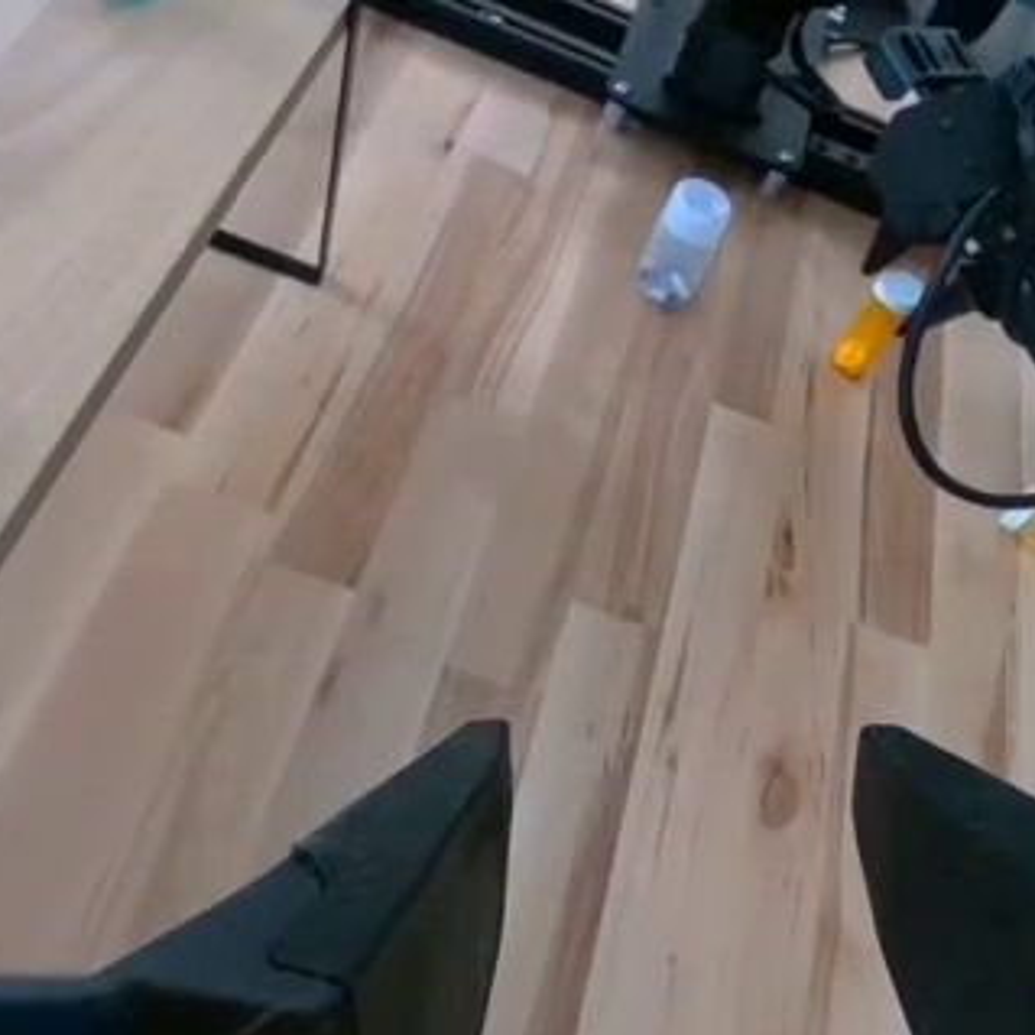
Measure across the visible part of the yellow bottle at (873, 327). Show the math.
True span ≈ 6.7 cm
Edges: (843, 375), (908, 274)
Span in pixels = √((908 − 843)² + (375 − 274)²) = 120 px
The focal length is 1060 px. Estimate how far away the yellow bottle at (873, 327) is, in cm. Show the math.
Depth = focal length × true span / span in pixels = 1060 × 6.7 / 120 = 59.2 cm
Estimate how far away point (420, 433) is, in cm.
48.8
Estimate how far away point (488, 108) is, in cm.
61.3
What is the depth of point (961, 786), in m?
0.089
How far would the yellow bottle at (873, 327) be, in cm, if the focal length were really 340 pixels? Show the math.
Depth = focal length × true span / span in pixels = 340 × 6.7 / 120 = 19.0 cm
